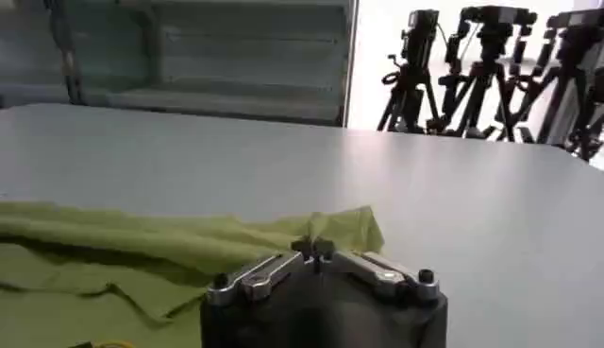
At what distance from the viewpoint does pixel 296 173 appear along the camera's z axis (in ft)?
1.465

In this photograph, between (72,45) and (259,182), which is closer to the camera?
(259,182)

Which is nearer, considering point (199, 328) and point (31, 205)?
point (199, 328)

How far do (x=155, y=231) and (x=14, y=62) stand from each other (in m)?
2.055

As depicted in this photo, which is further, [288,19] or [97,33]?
[288,19]

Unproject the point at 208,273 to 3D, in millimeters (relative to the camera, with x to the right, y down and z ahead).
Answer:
(-79, 76, 253)

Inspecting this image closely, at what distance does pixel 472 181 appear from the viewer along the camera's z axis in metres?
0.453

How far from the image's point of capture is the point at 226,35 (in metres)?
1.400

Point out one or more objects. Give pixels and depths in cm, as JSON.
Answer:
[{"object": "shirt", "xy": [142, 251], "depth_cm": 25.9}]

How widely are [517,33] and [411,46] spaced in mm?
412

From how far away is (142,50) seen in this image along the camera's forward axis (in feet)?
4.588

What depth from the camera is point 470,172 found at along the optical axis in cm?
47.9

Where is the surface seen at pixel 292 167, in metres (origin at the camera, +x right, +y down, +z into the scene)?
(-0.021, -0.018, 0.467)

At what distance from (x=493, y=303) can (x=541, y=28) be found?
5.116ft

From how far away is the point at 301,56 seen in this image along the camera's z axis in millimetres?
1381

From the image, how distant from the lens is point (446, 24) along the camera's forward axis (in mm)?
1392

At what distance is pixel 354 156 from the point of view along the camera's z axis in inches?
20.49

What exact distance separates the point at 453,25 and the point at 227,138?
128.9 centimetres
